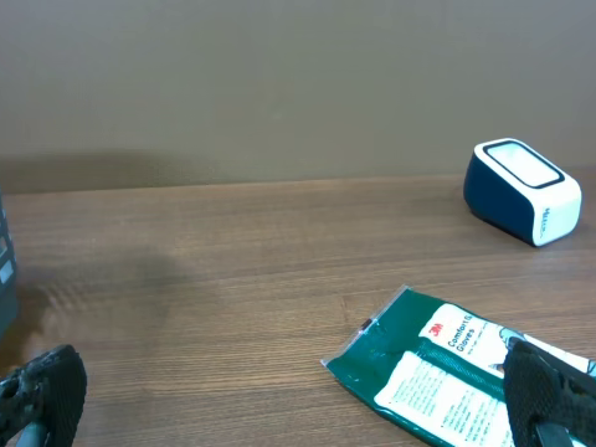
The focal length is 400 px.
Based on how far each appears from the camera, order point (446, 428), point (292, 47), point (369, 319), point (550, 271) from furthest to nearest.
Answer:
1. point (292, 47)
2. point (550, 271)
3. point (369, 319)
4. point (446, 428)

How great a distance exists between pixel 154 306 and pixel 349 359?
0.189 m

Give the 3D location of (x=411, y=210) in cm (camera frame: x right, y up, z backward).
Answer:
(15.2, 1.7, -54.0)

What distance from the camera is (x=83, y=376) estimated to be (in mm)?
88

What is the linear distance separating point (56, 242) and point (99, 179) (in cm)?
16.0

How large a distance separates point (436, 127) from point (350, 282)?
332 mm

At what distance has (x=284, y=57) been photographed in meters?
0.546

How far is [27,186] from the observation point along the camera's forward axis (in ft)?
1.994

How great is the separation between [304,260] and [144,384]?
20.3 cm

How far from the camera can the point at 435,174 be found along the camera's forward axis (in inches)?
25.38

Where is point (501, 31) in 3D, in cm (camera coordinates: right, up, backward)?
(27.9, 26.4, -55.1)

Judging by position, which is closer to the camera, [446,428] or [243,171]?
[446,428]

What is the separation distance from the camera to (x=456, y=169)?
654 millimetres

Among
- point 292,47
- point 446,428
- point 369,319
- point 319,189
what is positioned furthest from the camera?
point 319,189

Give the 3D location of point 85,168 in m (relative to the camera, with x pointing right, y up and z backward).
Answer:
(-0.320, 0.083, -0.601)

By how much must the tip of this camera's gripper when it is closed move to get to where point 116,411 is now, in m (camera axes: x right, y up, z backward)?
(-0.127, -0.099, -0.186)

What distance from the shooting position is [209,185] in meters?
0.621

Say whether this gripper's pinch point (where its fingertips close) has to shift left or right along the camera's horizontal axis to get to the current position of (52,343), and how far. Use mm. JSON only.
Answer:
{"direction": "left", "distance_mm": 207}

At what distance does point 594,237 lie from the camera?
1.540 ft

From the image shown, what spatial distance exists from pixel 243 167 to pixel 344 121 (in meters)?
0.167

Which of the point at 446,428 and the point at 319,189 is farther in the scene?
the point at 319,189

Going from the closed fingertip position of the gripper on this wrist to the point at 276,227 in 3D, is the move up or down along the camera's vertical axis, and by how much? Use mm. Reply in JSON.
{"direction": "up", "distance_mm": 29}

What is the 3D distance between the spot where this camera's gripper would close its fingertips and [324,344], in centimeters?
24.8

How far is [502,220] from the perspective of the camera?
48.1cm

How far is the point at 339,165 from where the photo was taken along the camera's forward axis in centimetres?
63.4

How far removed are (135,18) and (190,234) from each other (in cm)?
28.3
